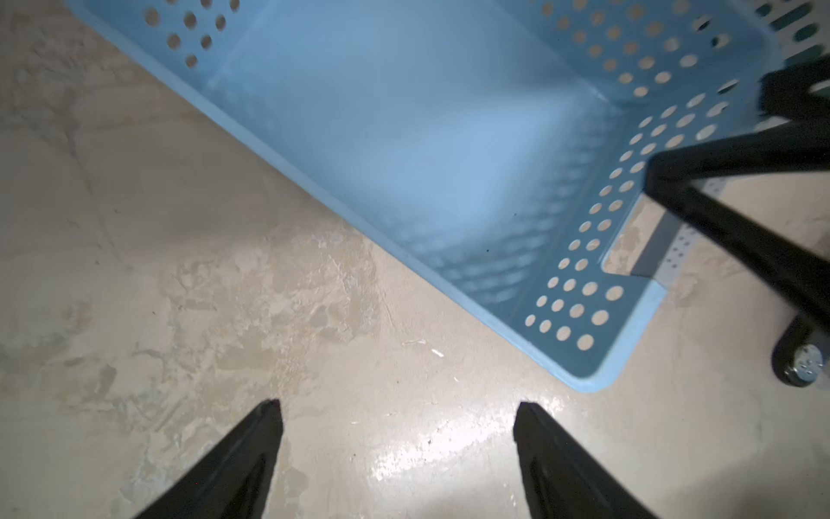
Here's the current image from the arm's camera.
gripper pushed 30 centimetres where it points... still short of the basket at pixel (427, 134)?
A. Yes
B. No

B.

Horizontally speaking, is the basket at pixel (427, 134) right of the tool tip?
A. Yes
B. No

A.

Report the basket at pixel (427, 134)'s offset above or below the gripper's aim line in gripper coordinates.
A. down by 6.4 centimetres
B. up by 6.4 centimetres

B.

